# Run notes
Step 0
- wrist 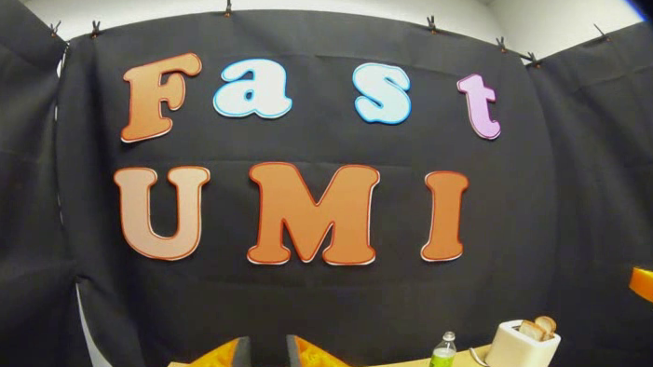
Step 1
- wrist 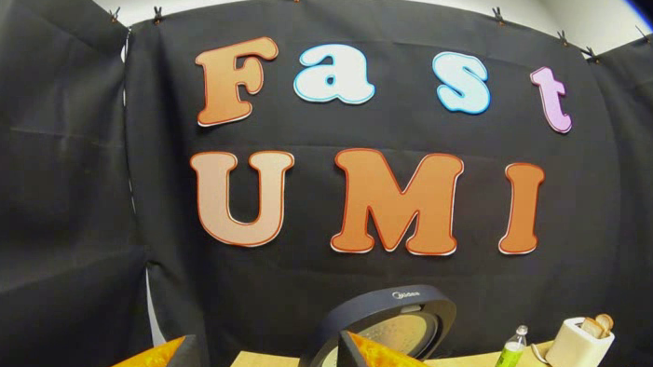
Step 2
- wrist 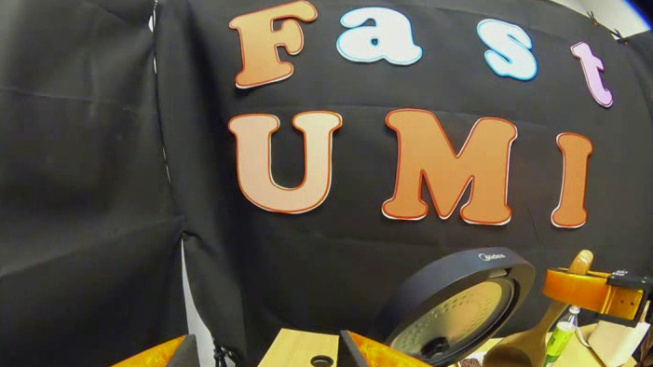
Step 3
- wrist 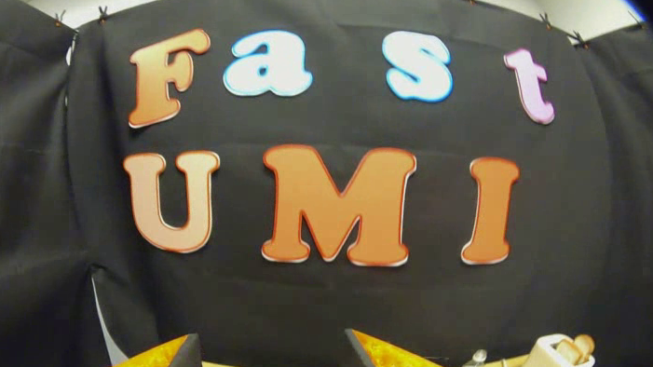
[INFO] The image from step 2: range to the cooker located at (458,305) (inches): 12.3
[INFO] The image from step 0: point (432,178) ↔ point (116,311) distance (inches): 46.9
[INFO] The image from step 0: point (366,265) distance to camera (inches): 32.9
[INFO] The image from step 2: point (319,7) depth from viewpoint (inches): 30.4
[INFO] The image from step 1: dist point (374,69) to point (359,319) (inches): 31.1
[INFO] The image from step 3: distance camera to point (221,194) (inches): 28.5
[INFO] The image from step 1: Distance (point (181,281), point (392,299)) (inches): 33.8
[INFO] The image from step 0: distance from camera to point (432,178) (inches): 35.3
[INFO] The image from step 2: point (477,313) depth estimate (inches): 13.4
